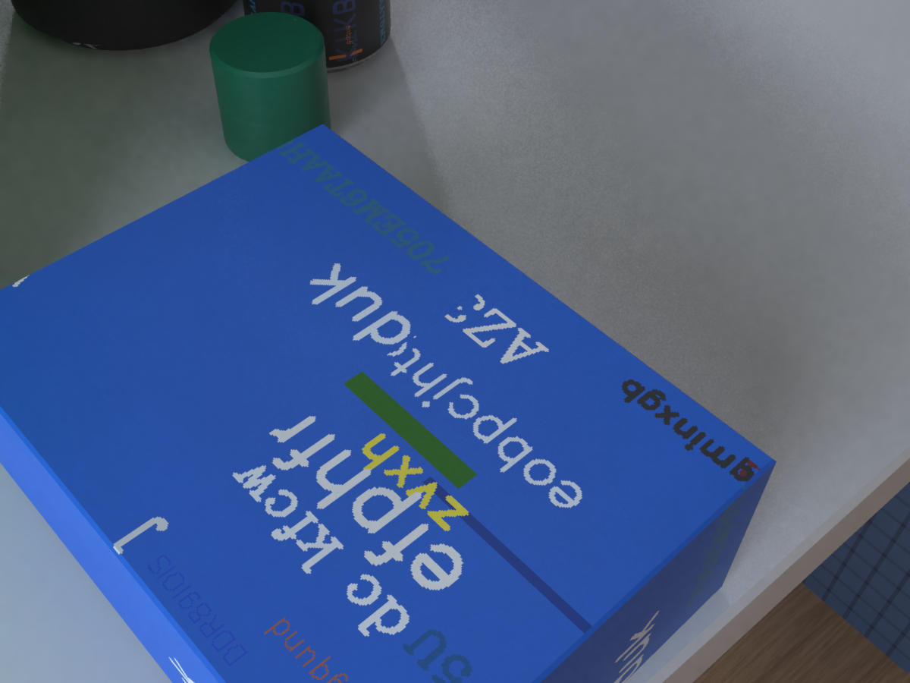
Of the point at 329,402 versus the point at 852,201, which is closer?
the point at 329,402

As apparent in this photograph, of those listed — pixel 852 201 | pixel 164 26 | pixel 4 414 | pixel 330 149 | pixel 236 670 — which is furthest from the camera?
pixel 164 26

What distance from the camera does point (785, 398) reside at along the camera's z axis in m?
0.290

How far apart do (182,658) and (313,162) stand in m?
0.127

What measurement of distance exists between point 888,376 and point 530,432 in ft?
0.438

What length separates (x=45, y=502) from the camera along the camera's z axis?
0.238 metres

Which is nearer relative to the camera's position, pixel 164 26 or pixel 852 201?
pixel 852 201

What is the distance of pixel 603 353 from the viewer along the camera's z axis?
0.752ft

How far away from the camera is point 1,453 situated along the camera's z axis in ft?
0.838

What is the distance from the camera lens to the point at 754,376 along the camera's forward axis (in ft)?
0.967

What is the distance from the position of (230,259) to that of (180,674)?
0.091m

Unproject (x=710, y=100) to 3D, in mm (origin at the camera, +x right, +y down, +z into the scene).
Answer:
(91, -86, 379)

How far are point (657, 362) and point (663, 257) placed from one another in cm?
4.3

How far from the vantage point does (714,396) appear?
0.951ft

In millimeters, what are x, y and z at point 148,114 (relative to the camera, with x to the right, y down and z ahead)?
(-106, -78, 366)

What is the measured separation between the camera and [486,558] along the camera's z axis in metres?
0.196

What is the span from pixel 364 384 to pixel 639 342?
0.108m

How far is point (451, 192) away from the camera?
34.3 cm

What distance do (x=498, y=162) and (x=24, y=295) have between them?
0.552 ft

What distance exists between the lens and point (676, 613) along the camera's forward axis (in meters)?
0.231

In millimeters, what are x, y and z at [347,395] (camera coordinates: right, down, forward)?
(-22, 11, 220)

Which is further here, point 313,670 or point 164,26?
point 164,26

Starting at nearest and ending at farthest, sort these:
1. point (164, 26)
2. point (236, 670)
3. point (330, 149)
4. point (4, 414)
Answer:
point (236, 670)
point (4, 414)
point (330, 149)
point (164, 26)
